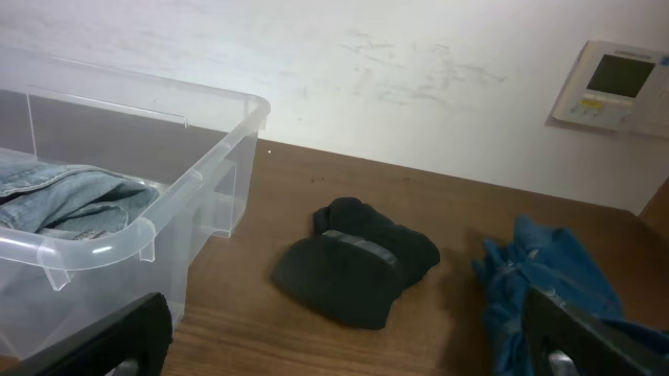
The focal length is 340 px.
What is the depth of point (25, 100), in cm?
38.3
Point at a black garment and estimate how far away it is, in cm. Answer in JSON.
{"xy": [336, 276], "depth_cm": 29.7}
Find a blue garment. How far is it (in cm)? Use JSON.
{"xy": [73, 202], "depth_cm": 33.4}
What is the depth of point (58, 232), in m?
0.325
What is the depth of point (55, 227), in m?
0.332
